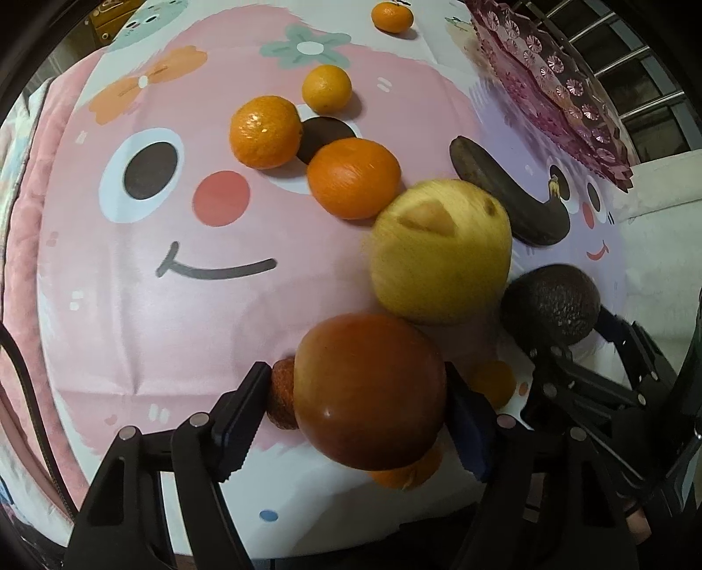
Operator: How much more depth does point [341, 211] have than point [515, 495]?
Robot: 0.080 meters.
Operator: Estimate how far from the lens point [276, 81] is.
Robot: 0.138 meters.
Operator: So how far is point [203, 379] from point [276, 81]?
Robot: 0.197 meters.
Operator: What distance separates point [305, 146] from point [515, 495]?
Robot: 0.182 meters.
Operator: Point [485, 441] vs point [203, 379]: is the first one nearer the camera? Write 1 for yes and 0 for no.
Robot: 1
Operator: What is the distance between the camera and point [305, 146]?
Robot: 0.142 meters.
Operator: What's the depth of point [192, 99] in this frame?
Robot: 0.124 meters.
